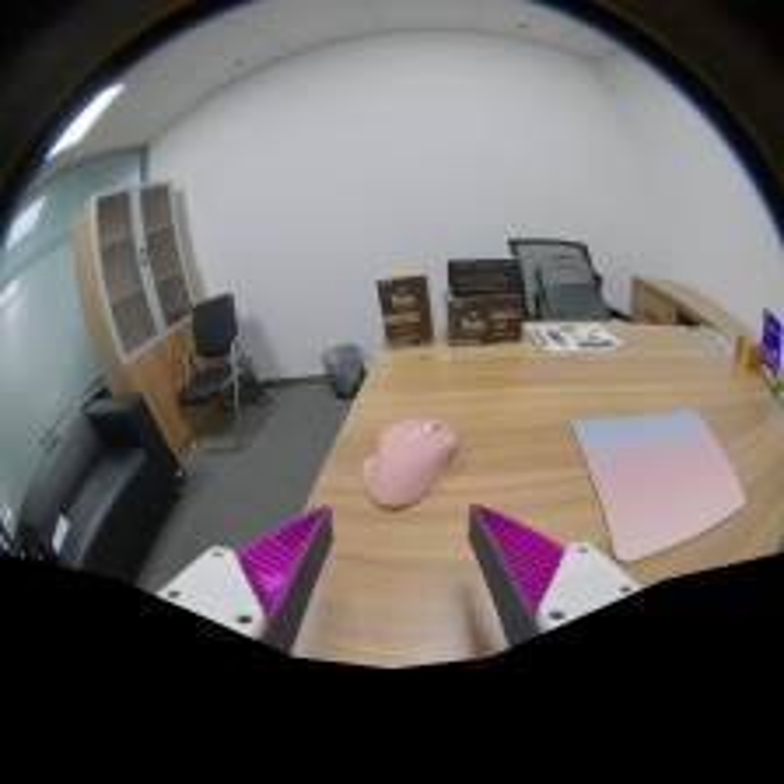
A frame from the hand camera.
Vertical direction in the photo, the pink computer mouse at pixel 411,460 to the black office chair at pixel 554,274: up.
Which way the black office chair at pixel 554,274 moves to reach the pink computer mouse at pixel 411,460, left or right in the image: left.
Pushing the black office chair at pixel 554,274 to the pink computer mouse at pixel 411,460 moves it, in depth from the camera, closer
